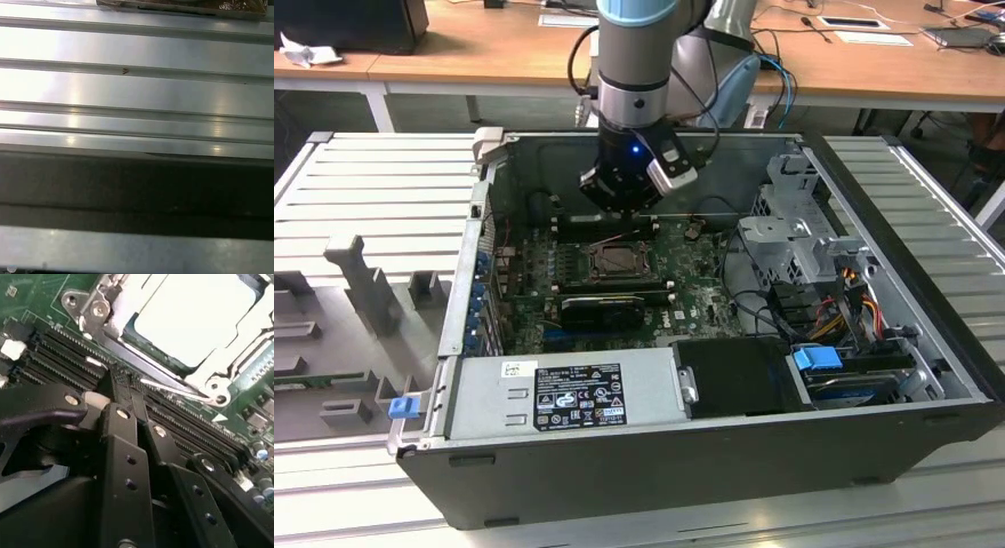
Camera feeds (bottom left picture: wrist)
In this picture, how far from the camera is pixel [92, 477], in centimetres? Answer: Roughly 8.9 centimeters
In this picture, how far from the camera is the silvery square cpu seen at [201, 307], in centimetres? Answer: Roughly 15.4 centimeters
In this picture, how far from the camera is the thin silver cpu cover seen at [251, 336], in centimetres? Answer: Roughly 16.6 centimeters
